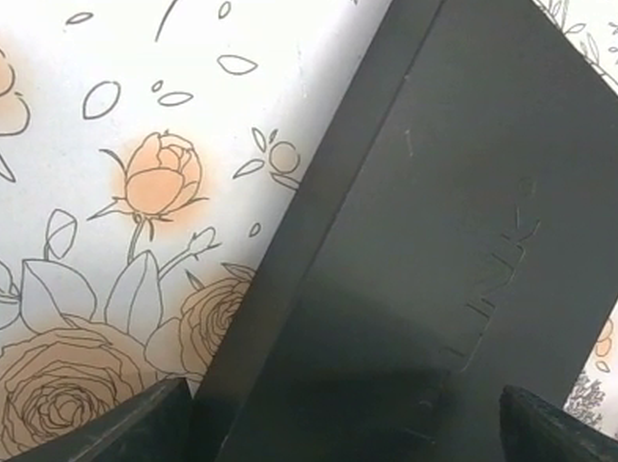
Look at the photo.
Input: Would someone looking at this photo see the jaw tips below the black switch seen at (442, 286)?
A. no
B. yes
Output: B
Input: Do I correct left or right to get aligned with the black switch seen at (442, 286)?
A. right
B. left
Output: A
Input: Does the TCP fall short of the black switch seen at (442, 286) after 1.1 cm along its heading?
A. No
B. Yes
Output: B
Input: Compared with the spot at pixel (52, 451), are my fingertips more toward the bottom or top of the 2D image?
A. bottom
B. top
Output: B
